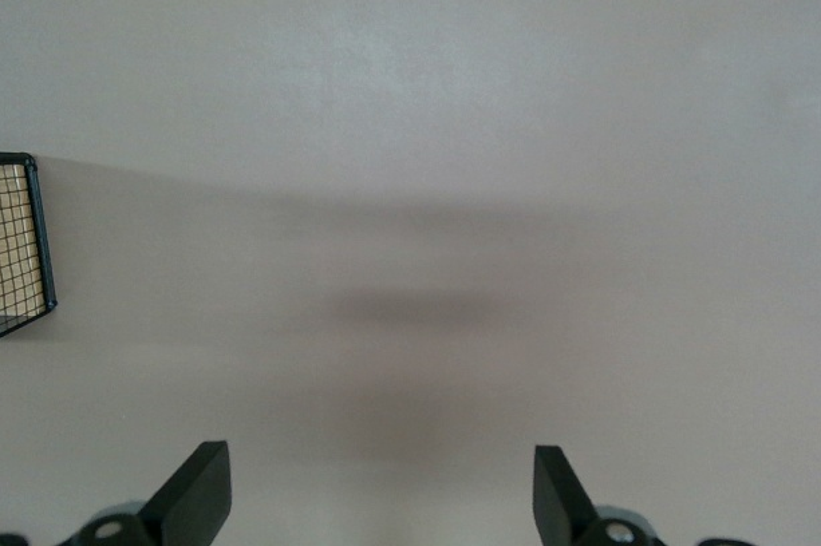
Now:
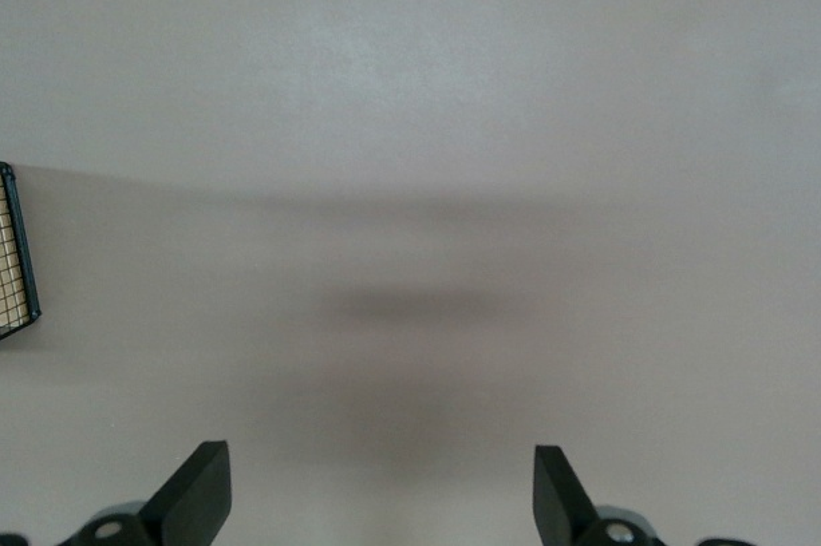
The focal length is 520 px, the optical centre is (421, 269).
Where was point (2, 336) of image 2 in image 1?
[19, 325]
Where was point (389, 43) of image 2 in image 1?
[410, 46]
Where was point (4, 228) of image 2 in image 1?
[25, 218]
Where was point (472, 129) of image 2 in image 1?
[488, 132]
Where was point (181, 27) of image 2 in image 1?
[207, 25]
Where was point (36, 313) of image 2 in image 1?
[53, 304]
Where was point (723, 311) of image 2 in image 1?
[730, 318]
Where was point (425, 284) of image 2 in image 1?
[437, 284]
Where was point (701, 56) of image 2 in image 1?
[714, 68]
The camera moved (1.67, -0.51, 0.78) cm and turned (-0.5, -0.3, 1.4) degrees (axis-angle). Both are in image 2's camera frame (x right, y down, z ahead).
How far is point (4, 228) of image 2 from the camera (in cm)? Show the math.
Same point in image 1: (25, 218)
Lens distortion: small
Corrected for the turn = (25, 218) rotated by (0.5, 0.3, -1.4) degrees = (28, 223)
Shift in x = 28 - 4 = 24 px
Pixels from centre = 28 - 421 = -393 px
Depth = (focal length * move right - pixels from centre * move ahead) / shift = (520 * 1.67 - (-393) * 0.78) / 24 = (868.4 - (-306.54)) / 24 = 1174.94 / 24 = 49.0 cm
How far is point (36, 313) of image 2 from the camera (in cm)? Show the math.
Same point in image 1: (53, 304)
Lens distortion: small
Corrected for the turn = (53, 304) rotated by (0.5, 0.3, -1.4) degrees = (58, 308)
Shift in x = 58 - 36 = 22 px
Pixels from centre = 58 - 421 = -363 px
Depth = (focal length * move right - pixels from centre * move ahead) / shift = (520 * 1.67 - (-363) * 0.78) / 22 = (868.4 - (-283.14)) / 22 = 1151.54 / 22 = 52.3 cm
